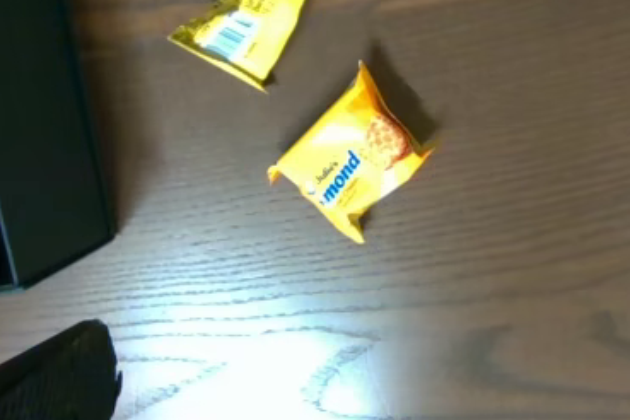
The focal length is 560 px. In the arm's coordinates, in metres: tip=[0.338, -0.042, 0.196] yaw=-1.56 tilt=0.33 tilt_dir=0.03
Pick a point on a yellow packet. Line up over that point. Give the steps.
Yellow packet: pixel (355, 157)
Spot straight below the gripper: (380, 192)
Offset right in the image: about -0.012 m
Offset up in the image: about 0.017 m
Image right, in the arm's axes = (cos(yaw), sin(yaw)) = (cos(-1.56), sin(-1.56)) = (0.011, -1.000)
Image up, in the arm's axes = (-sin(yaw), cos(yaw)) = (1.000, 0.011)
Move = offset right * image right + offset up * image up = -0.012 * (0.011, -1.000) + 0.017 * (1.000, 0.011) = (0.017, 0.012) m
Goal = tip + move = (0.338, -0.042) + (0.017, 0.012) = (0.355, -0.030) m
Distance to move = sqrt(0.017^2 + 0.012^2) = 0.021 m
Lined up before the move (within 0.02 m)? 0.021 >= 0.02, so no
